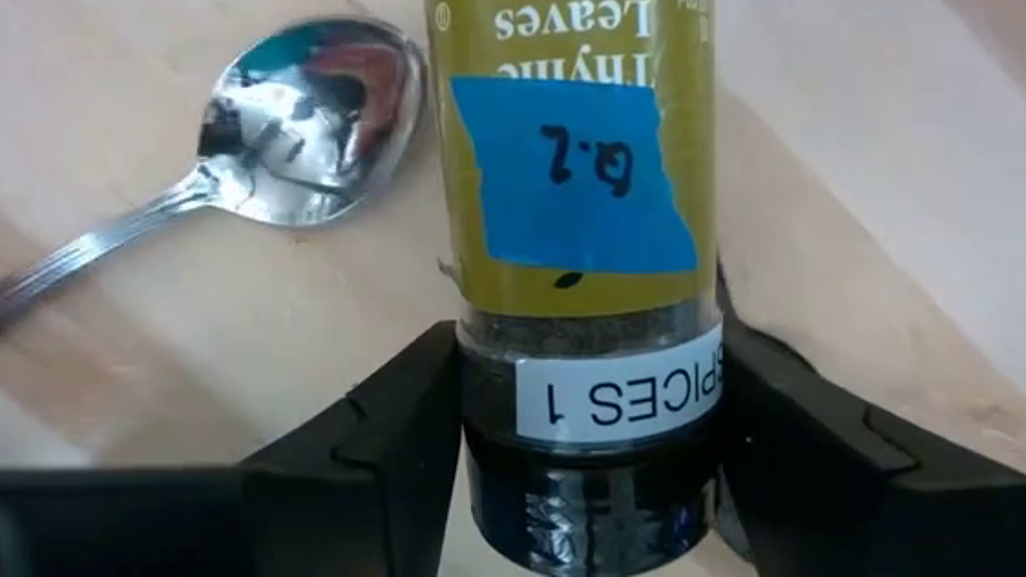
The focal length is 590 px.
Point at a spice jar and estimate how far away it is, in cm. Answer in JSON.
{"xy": [572, 35], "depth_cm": 7.1}
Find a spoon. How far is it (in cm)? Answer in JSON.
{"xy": [316, 104], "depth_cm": 11.3}
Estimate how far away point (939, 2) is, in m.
0.12
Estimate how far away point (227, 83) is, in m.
0.12
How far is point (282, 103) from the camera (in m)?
0.11
